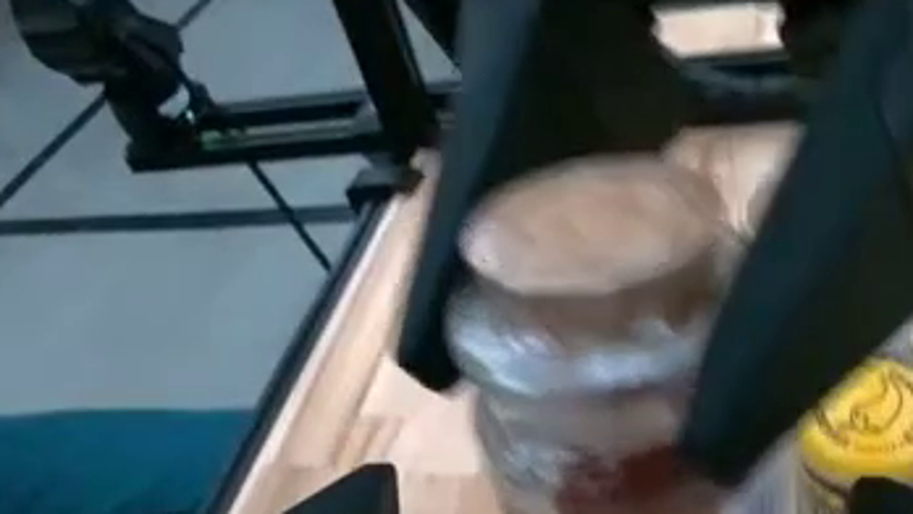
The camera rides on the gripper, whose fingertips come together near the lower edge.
The gripper should point straight at the cork stopper at x=588, y=242. How far must it move in each in-plane direction, in mm? Number only. Count left and down as positive.
6, -35
What lateral offset separates the yellow-lidded jar at x=869, y=436 from the gripper's fingertips, in mm? Number only. Positive means left.
-95
Estimate how much forward motion is left before the fingertips draw level with the yellow-lidded jar at x=869, y=436. [mm] Number only.
160
